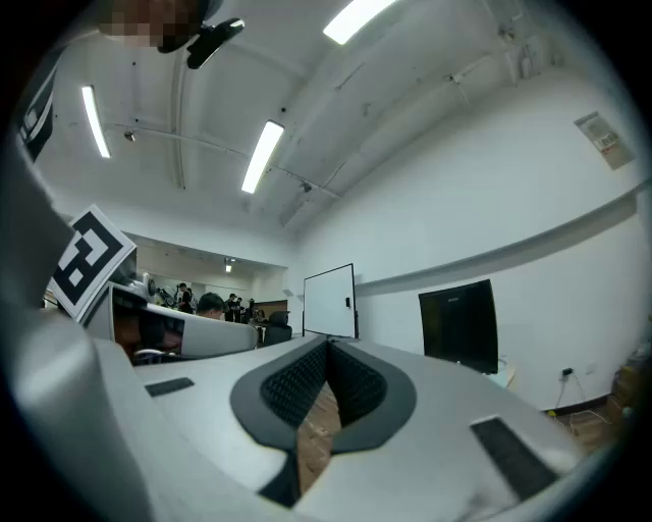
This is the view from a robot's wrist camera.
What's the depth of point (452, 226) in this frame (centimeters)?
About 110.4 centimeters
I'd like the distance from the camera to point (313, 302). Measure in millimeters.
About 2360 millimeters
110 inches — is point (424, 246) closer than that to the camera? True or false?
True
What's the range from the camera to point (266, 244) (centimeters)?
About 328.1 centimeters
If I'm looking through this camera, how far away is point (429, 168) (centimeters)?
About 132.6 centimeters
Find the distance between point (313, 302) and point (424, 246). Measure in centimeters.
About 173.9 centimeters
